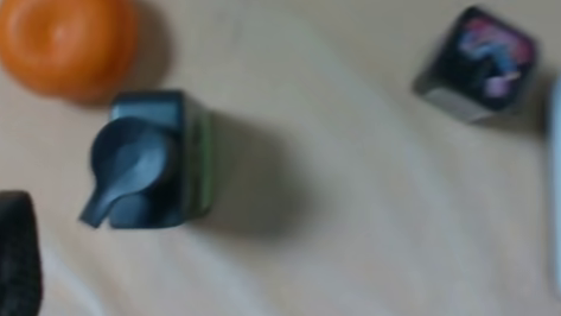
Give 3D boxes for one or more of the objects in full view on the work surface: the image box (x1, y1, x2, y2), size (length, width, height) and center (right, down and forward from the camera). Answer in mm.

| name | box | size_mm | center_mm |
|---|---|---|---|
| small black box | [414, 6, 538, 121] | [46, 44, 83] | [100, -46, 385] |

